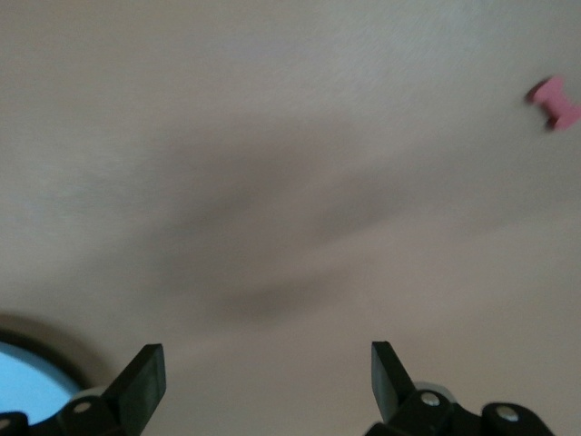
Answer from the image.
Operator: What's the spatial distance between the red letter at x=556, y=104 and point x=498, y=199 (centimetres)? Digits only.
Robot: 6.8
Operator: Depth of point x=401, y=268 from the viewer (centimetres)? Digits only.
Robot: 25.9
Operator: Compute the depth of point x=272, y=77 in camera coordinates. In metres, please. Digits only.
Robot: 0.220
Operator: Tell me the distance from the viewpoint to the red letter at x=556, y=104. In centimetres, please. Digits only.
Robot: 22.4
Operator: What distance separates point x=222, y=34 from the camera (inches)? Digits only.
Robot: 8.4
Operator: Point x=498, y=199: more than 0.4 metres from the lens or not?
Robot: no
